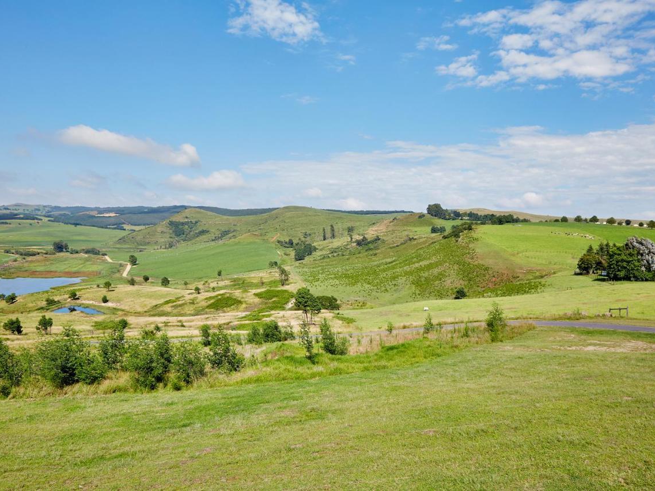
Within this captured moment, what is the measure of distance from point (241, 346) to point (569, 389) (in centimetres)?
3028

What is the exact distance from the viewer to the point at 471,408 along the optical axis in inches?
607

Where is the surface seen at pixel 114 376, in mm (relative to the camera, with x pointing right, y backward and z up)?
(-13968, -24537, -8675)

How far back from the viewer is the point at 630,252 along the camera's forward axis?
7553 cm

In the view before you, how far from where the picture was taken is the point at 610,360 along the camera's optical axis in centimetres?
2218

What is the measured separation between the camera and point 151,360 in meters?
24.7

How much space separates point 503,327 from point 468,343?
6.35m

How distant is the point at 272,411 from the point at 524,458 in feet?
36.1

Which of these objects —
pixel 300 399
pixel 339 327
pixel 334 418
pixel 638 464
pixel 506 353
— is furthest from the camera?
pixel 339 327

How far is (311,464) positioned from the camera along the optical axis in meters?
11.5

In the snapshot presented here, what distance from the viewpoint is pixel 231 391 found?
21.9m

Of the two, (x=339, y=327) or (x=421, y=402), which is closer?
(x=421, y=402)

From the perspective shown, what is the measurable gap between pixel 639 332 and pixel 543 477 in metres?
31.3

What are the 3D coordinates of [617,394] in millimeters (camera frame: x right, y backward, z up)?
(12566, -15408, -6491)

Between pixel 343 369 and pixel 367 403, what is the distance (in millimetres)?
9269

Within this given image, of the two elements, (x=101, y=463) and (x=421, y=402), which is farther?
(x=421, y=402)

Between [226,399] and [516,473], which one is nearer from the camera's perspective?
[516,473]

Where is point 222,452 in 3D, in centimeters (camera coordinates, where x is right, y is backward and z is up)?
(-369, -1307, -734)

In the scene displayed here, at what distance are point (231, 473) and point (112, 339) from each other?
21087 millimetres

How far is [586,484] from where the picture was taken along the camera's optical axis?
9.10 metres

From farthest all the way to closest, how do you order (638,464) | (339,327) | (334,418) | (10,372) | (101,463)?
(339,327) > (10,372) > (334,418) > (101,463) > (638,464)

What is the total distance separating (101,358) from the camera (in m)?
26.0

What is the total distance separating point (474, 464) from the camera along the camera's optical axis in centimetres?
1063
